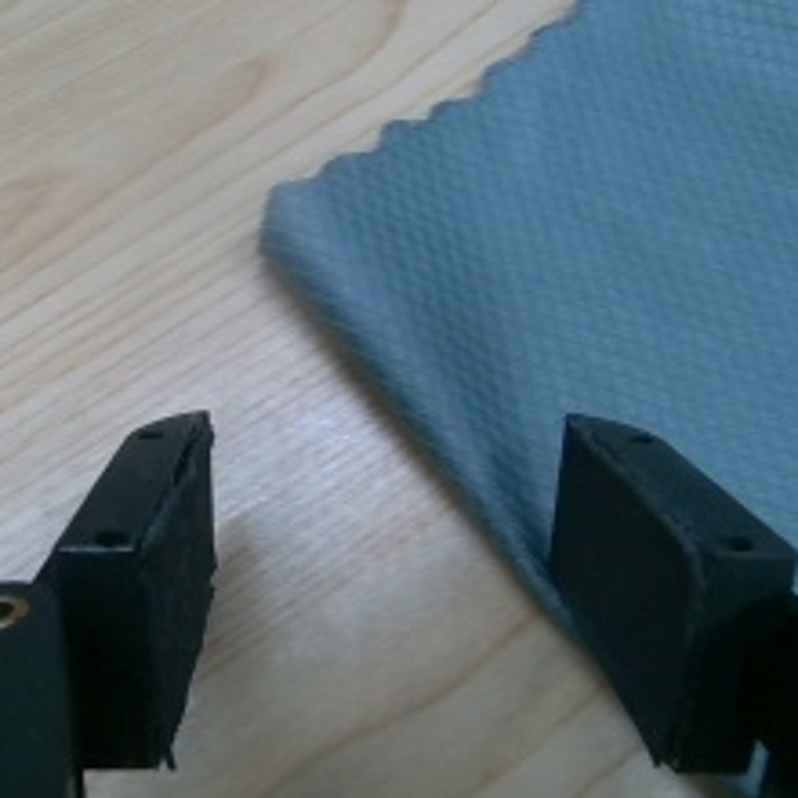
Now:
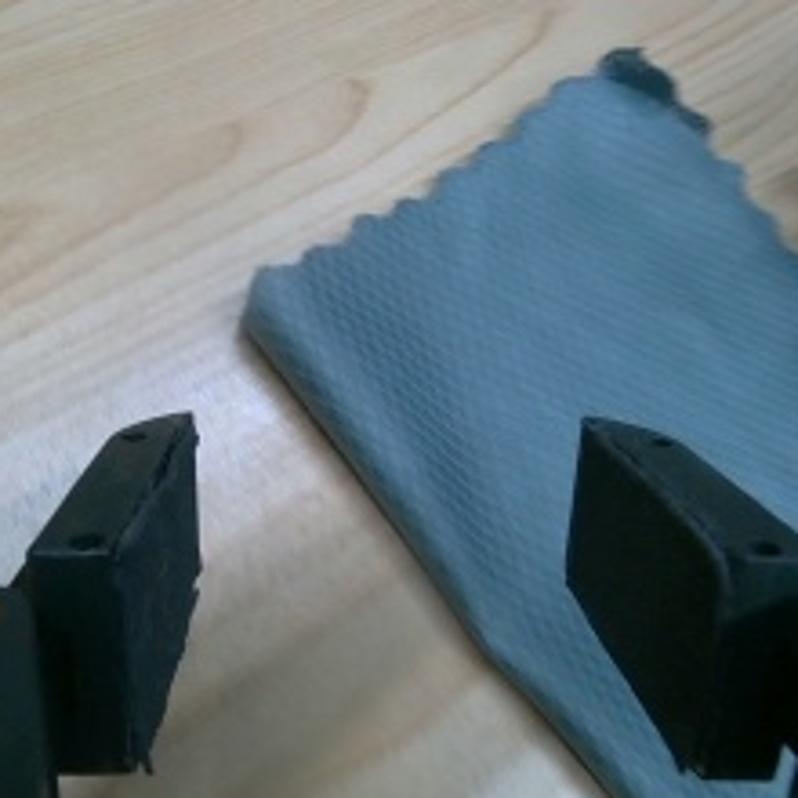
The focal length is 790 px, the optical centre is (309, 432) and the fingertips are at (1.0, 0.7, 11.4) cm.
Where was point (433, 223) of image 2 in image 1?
[477, 122]
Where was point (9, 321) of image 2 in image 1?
[30, 285]
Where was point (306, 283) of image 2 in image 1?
[325, 196]
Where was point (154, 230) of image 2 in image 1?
[172, 179]
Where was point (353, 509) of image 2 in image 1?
[382, 443]
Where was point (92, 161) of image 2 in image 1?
[112, 121]
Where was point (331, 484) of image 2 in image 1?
[357, 416]
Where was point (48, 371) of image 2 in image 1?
[68, 330]
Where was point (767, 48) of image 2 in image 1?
out of view
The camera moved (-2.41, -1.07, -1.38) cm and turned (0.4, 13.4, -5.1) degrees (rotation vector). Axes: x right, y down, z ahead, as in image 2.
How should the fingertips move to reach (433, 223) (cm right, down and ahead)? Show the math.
Same point in image 1: (477, 122)
Lens distortion: small
With the camera's turn undone = (477, 122) rotated by (-0.4, -13.4, 5.1) degrees = (316, 144)
Disparity in x = 316 - 433 = -117 px
Pixels from centre = 316 - 309 = 7 px
Depth = (focal length × move right - pixels from centre × move ahead) / disparity = (790 × (-2.41) - 7 × (-1.38)) / (-117) = (-1903.9 - (-9.66)) / (-117) = -1894.24 / (-117) = 16.2 cm
Right of the camera = (x - centre x) × depth / focal length = (433 - 309) × 16.2 / 790 = 2.5 cm
Down from the camera = (y - centre y) × depth / focal length = (223 - 432) × 16.2 / 790 = -4.3 cm
Offset = (right, down, depth) - fingertips = (2.5, -4.3, 16.2) - (1.0, 0.7, 11.4) = (1.5, -5.0, 4.8) cm
Is that point where the fingertips would close? no
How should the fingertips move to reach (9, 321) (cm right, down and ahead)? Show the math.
Same point in image 1: (30, 285)
Lens distortion: small
With the camera's turn undone = (30, 285) rotated by (-0.4, -13.4, 5.1) degrees = (-184, 238)
Disparity in x = -184 - 9 = -193 px
Pixels from centre = -184 - 309 = -493 px
Depth = (focal length × move right - pixels from centre × move ahead) / disparity = (790 × (-2.41) - (-493) × (-1.38)) / (-193) = (-1903.9 - 680.34) / (-193) = -2584.24 / (-193) = 13.4 cm
Right of the camera = (x - centre x) × depth / focal length = (9 - 309) × 13.4 / 790 = -5.1 cm
Down from the camera = (y - centre y) × depth / focal length = (321 - 432) × 13.4 / 790 = -1.9 cm
Offset = (right, down, depth) - fingertips = (-5.1, -1.9, 13.4) - (1.0, 0.7, 11.4) = (-6.1, -2.6, 2.0) cm
Is that point where the fingertips would close? no
